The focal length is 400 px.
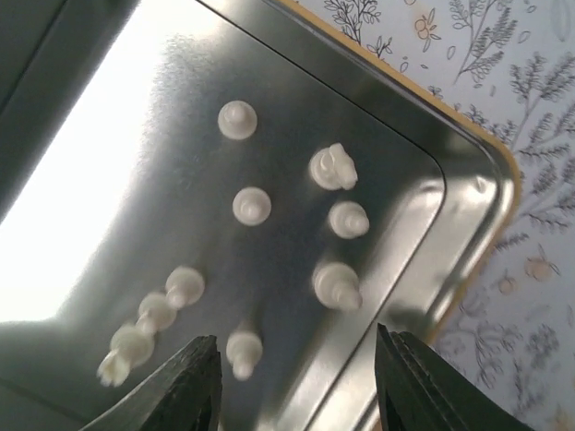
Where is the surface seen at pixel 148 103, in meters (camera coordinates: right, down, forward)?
(-0.058, -0.047, 0.167)

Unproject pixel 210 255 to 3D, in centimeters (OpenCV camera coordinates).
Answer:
(-3.3, 1.7, 17.4)

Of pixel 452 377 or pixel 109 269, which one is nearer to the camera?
pixel 452 377

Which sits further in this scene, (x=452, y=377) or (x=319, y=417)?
(x=319, y=417)

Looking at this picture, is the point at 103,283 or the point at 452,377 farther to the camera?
the point at 103,283

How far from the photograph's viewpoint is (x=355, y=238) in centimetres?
17.8

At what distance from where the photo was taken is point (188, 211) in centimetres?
17.2

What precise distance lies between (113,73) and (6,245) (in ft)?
0.28

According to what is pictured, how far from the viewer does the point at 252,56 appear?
0.17 meters

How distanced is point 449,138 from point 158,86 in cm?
11.8

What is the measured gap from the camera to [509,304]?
194 mm

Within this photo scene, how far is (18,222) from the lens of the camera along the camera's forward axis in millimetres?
167

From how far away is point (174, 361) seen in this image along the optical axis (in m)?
0.08

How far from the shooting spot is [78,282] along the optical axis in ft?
0.56

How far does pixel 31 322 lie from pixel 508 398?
0.753ft

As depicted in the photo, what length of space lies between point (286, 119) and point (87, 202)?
9.1 cm

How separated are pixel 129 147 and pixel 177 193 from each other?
27 mm

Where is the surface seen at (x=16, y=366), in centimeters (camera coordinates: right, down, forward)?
(-11.7, 6.5, 17.2)

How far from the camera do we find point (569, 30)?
184 millimetres

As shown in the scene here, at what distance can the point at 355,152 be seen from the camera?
17.5cm

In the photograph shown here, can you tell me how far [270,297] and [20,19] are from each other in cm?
14.1
